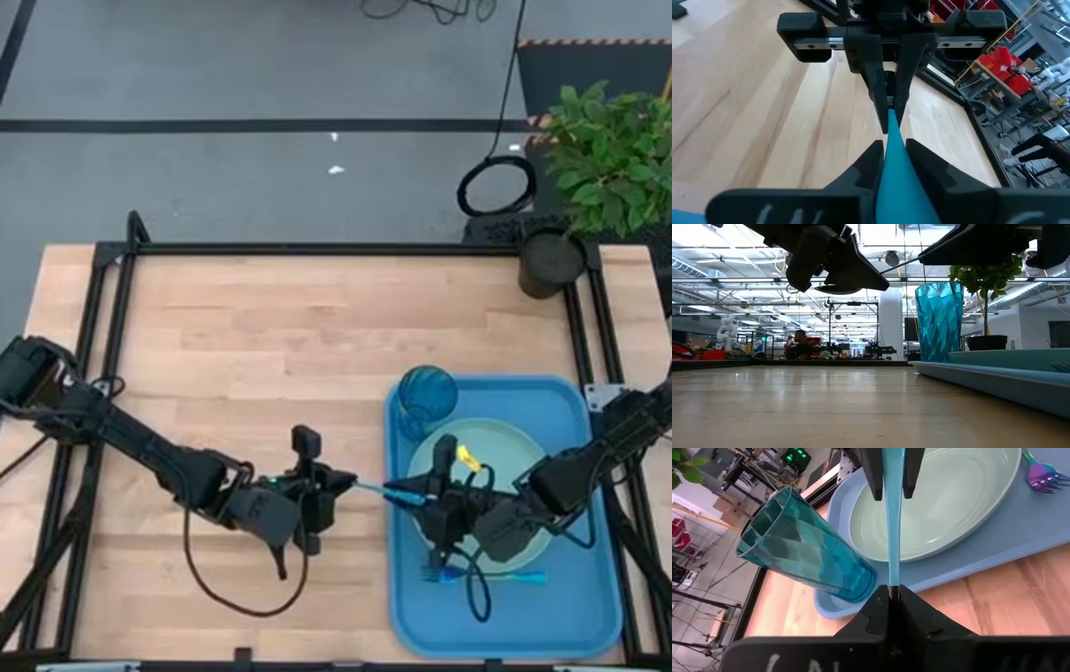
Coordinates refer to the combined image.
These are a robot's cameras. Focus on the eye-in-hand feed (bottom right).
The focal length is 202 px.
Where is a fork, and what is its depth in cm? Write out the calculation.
Location: (1042, 476)
Opposite edges: (1032, 488), (1048, 464)
Apparent size = √((1048 − 1032)² + (488 − 464)²) = 29 px
Actual size ≈ 3.0 cm
Depth = focal length × actual size / apparent size = 202 × 3.0 / 29 = 20.9 cm
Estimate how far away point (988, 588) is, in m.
0.194
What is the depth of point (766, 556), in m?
0.189
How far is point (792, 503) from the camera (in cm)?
18.9
